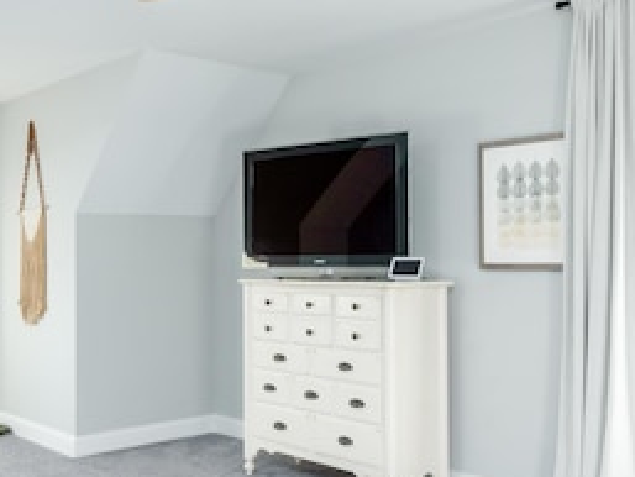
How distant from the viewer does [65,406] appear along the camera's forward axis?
5318 millimetres

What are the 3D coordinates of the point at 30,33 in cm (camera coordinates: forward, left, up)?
(433, 143, 102)

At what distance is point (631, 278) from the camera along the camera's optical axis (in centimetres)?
354

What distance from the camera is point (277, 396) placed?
4.66 m

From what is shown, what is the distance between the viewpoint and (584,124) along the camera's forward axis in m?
3.73

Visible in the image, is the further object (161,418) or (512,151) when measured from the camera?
(161,418)

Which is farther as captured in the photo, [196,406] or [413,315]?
[196,406]

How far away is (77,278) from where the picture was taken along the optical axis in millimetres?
5268

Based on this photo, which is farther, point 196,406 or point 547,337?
point 196,406

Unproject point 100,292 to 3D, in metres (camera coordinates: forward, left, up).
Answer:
(5.38, 1.36, -0.34)

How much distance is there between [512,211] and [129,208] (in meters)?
2.54

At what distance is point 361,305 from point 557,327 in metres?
0.91

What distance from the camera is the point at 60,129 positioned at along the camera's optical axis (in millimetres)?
5448

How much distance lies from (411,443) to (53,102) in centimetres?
314

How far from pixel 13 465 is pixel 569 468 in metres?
3.14

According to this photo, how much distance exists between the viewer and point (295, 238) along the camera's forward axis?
191 inches

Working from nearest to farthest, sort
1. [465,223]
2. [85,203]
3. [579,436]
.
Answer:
[579,436] → [465,223] → [85,203]

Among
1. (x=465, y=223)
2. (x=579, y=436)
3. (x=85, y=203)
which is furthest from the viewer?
(x=85, y=203)

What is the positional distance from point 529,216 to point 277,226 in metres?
1.50

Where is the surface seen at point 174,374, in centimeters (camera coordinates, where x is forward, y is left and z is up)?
(573, 96, -91)

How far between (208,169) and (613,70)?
283 cm

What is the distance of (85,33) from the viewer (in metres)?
4.37

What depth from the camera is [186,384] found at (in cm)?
579
